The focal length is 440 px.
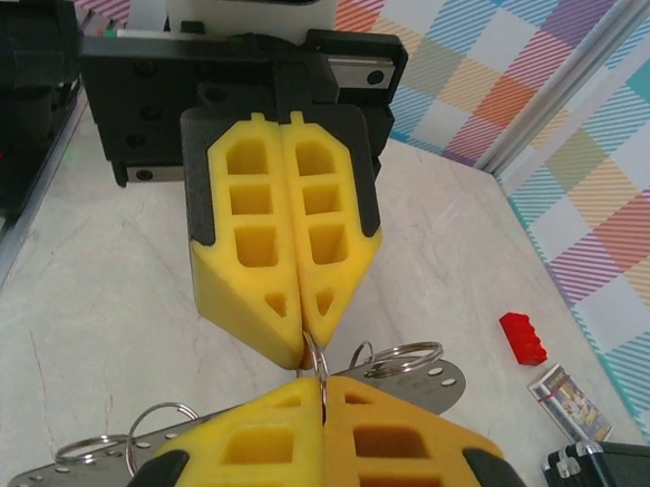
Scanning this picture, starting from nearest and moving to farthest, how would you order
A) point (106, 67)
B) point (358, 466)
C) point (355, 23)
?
point (358, 466) < point (106, 67) < point (355, 23)

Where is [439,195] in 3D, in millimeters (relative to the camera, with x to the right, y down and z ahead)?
(190, -80, 729)

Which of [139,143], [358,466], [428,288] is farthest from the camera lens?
[428,288]

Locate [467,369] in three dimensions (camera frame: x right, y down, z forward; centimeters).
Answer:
(15.9, 14.0, 49.0)

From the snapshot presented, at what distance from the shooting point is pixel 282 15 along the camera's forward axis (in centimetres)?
13.4

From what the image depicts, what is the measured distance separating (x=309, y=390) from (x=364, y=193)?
5.7 cm

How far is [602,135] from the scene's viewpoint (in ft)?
2.39

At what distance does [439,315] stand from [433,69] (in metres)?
0.46

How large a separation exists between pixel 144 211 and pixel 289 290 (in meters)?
0.37

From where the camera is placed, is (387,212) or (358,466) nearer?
(358,466)

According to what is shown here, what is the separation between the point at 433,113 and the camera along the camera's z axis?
32.66 inches

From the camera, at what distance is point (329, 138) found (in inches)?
4.77

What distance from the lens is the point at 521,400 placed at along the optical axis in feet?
1.62

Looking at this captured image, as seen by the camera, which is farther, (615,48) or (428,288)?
(615,48)

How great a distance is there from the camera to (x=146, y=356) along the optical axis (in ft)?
1.12

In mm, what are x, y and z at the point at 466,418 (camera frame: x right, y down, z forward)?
(143, 177, 444)

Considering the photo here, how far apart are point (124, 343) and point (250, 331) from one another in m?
0.27

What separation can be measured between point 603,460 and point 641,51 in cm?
63.8

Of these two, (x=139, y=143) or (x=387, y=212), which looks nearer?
(x=139, y=143)

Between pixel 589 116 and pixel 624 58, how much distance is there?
0.326 feet

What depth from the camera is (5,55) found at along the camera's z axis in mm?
318

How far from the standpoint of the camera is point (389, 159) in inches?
28.80

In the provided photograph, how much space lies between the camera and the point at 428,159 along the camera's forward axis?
0.80 metres
